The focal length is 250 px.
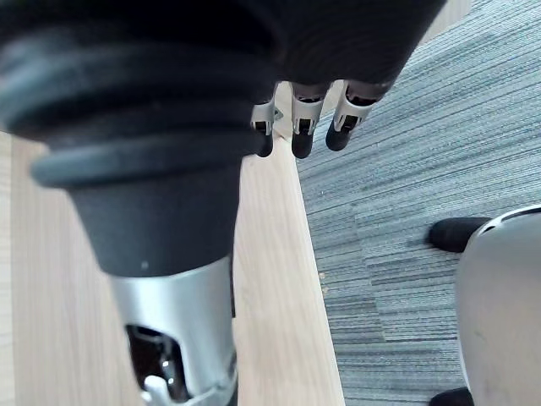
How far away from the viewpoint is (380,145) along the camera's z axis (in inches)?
23.86

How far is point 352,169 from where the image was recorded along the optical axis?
2.091ft

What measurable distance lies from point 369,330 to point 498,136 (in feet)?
1.574

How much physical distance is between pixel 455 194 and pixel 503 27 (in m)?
0.361

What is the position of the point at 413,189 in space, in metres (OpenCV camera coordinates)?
(0.331, -0.052, 0.559)

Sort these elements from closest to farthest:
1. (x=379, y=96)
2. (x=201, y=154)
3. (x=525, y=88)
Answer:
(x=201, y=154)
(x=379, y=96)
(x=525, y=88)

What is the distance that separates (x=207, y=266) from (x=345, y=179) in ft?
2.056

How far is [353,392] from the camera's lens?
579mm

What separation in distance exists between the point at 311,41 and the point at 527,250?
0.617ft

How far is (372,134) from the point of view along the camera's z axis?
0.619 metres

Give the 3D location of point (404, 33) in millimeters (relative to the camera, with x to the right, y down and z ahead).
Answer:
(38, -49, 68)

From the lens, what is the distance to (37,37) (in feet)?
0.136

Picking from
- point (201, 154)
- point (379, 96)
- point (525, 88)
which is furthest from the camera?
point (525, 88)

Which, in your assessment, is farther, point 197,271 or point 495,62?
point 495,62

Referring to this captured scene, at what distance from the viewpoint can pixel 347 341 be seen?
0.599m

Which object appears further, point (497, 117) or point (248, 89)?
point (497, 117)

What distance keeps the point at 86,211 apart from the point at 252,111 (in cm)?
4.6

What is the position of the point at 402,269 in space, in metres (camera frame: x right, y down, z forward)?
(0.304, 0.124, 0.554)

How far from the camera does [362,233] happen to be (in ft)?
1.992

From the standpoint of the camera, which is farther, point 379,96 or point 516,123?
point 516,123

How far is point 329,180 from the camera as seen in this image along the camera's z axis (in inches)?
26.18

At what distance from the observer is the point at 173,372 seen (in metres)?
0.062

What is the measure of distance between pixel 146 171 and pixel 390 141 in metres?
0.651
